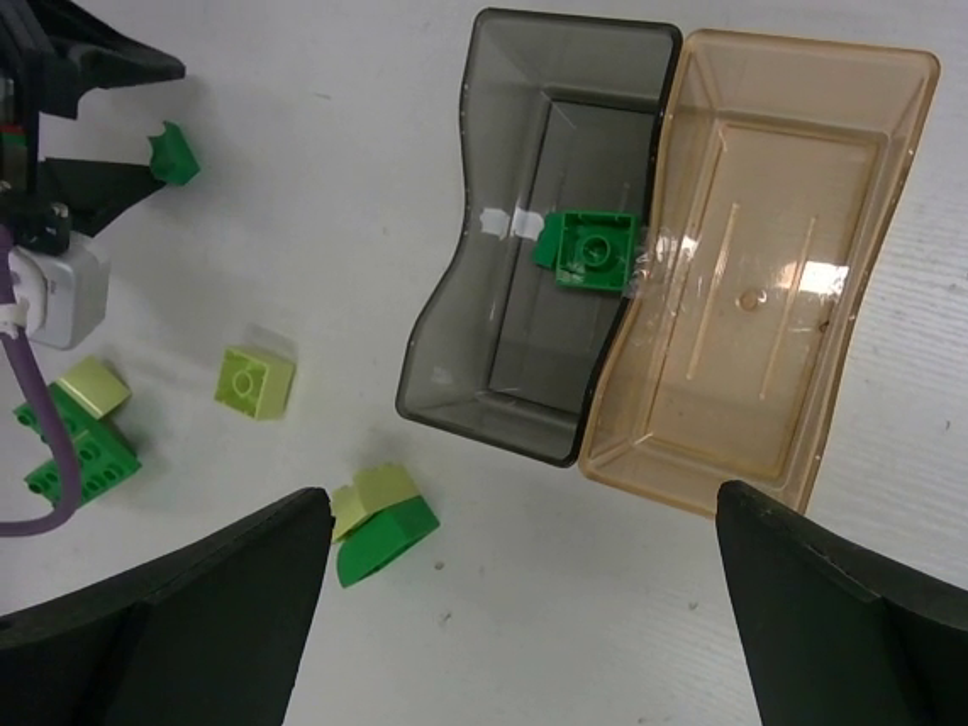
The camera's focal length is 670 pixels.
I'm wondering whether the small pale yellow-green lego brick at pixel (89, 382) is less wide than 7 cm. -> yes
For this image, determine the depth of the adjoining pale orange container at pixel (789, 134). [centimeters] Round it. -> 27 cm.
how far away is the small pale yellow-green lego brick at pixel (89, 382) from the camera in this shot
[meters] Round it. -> The camera is 0.40 m from the small pale yellow-green lego brick at pixel (89, 382).
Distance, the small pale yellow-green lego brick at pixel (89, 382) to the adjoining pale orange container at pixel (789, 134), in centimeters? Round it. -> They're about 40 cm apart.
